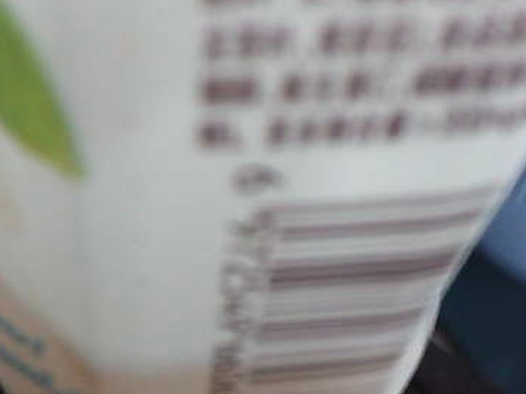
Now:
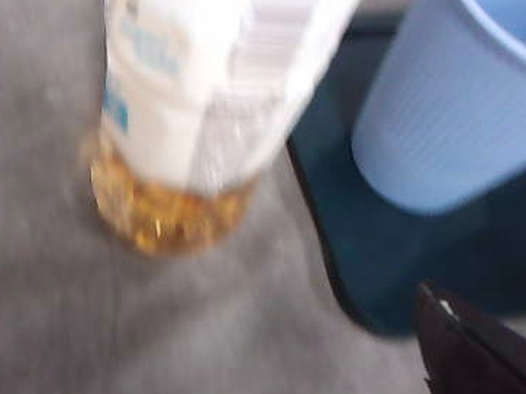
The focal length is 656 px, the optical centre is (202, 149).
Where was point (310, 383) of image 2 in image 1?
out of view
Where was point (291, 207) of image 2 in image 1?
hidden
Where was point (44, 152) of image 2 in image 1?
hidden
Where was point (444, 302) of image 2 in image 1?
on the gripper
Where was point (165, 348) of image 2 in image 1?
out of view
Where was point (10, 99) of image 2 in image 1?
out of view
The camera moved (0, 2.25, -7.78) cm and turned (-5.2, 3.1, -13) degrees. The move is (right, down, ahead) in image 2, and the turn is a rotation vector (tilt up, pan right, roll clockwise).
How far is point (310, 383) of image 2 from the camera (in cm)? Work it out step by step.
Same point in image 1: out of view, so can't triangulate
Depth by eye ≈ 23.6 cm
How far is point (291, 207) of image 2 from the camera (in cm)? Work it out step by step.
Same point in image 1: hidden, so can't triangulate
Depth by eye ≈ 27.2 cm
